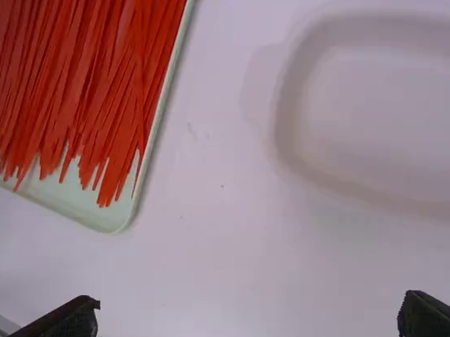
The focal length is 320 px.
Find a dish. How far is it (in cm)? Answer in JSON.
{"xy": [394, 125], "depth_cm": 25.6}
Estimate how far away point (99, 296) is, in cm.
34.3
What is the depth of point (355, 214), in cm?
26.9
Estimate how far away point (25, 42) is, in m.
0.339
